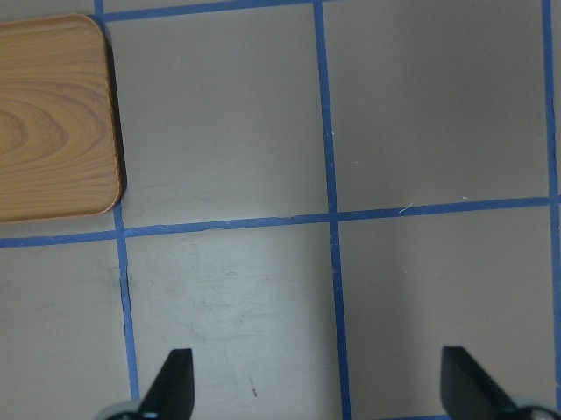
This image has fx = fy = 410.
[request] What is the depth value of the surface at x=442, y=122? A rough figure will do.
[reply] 444mm.
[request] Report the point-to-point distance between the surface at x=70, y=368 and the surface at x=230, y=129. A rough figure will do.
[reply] 336mm.
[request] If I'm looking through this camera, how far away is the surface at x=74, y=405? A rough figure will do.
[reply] 475mm.
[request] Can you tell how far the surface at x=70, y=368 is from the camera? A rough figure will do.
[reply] 473mm.
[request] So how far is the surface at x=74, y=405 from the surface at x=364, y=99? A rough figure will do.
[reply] 487mm.
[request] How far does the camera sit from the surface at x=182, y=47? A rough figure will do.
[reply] 449mm.
